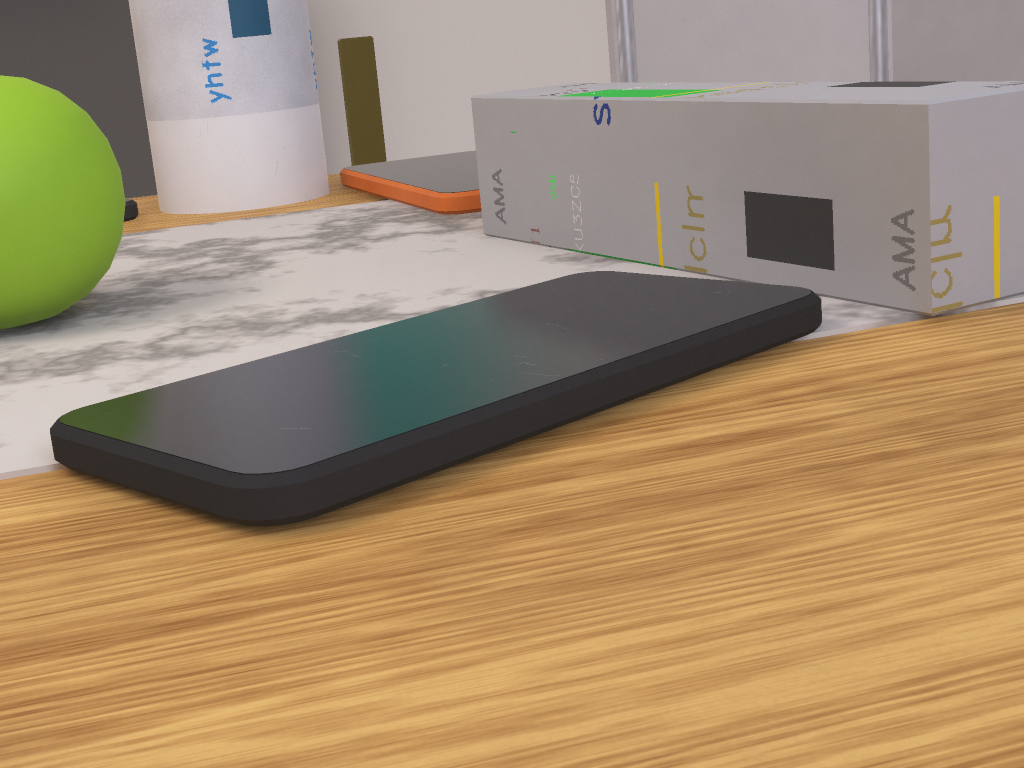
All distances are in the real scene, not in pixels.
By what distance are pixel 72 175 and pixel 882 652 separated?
0.897ft

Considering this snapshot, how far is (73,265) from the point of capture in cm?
38.0

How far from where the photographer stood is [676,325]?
11.42 inches

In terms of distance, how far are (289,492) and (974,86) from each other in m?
0.194

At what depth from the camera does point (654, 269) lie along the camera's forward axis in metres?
0.397

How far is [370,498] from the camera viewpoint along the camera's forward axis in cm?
23.2

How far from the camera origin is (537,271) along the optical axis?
0.410 meters

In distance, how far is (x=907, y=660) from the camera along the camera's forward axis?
0.161 meters

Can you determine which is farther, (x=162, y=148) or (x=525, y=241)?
(x=162, y=148)

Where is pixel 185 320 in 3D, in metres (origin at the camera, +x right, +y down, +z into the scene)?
(-0.086, -0.017, 0.386)

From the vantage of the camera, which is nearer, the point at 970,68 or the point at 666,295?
the point at 666,295

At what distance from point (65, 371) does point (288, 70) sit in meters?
0.314

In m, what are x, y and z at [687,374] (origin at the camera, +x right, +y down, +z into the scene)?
(0.033, -0.002, 0.278)

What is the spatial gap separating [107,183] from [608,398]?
0.183m

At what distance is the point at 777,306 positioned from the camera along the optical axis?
0.300 m

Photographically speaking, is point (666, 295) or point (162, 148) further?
point (162, 148)

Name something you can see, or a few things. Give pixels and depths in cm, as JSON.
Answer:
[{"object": "box", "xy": [771, 182], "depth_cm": 35.1}]

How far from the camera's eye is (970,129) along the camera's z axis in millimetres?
309
